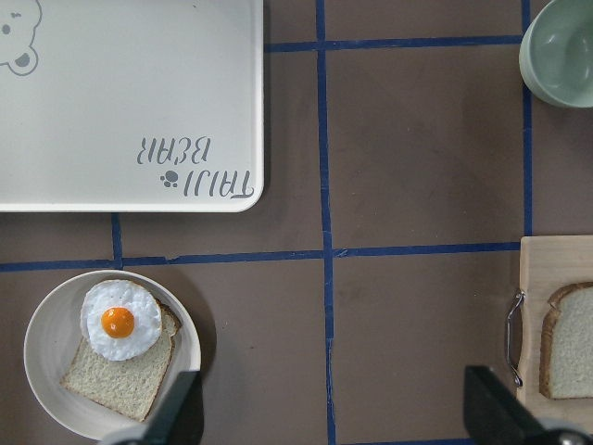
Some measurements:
the bread located at [567, 328] separation from fingertips (centimeters): 44
